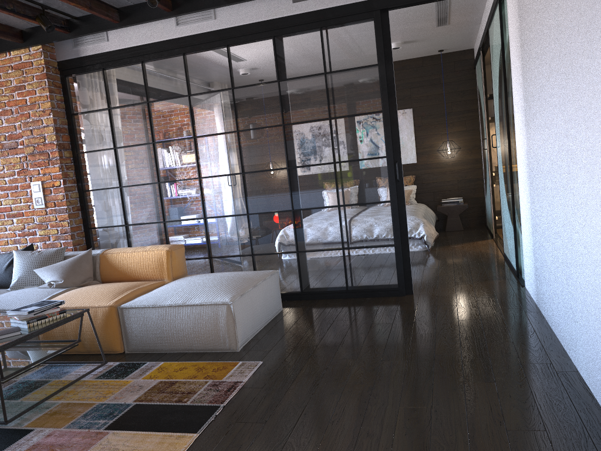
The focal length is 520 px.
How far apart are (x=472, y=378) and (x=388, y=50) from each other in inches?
108

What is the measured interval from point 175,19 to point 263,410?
3.58 metres

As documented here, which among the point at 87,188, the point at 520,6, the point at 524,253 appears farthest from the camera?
the point at 87,188

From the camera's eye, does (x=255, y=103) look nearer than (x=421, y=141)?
Yes

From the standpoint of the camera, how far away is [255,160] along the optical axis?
4.65m

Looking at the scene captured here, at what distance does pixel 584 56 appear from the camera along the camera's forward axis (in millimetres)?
2072

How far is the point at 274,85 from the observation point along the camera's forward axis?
4514 mm

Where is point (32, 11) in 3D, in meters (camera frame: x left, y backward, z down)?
(2.19, -4.26, -1.78)

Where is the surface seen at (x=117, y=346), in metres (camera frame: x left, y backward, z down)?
(1.30, -3.70, 0.84)

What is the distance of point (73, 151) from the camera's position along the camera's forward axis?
5.12 meters

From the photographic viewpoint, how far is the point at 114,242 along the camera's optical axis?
515 cm

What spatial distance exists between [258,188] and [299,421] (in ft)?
8.58

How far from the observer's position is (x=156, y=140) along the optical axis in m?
4.88

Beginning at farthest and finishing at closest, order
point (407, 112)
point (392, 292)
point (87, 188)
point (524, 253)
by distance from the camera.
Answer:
1. point (407, 112)
2. point (87, 188)
3. point (392, 292)
4. point (524, 253)

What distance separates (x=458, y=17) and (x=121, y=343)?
5.09 m

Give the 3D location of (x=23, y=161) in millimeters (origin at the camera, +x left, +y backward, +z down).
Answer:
(2697, -5062, -652)

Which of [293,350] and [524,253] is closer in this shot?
[293,350]

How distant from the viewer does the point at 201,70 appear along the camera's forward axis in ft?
15.3

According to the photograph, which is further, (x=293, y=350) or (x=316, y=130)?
(x=316, y=130)

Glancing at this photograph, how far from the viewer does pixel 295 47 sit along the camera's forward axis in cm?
442

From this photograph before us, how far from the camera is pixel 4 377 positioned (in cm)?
280

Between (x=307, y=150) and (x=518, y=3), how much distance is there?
1.92 metres

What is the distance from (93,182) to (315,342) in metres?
2.94
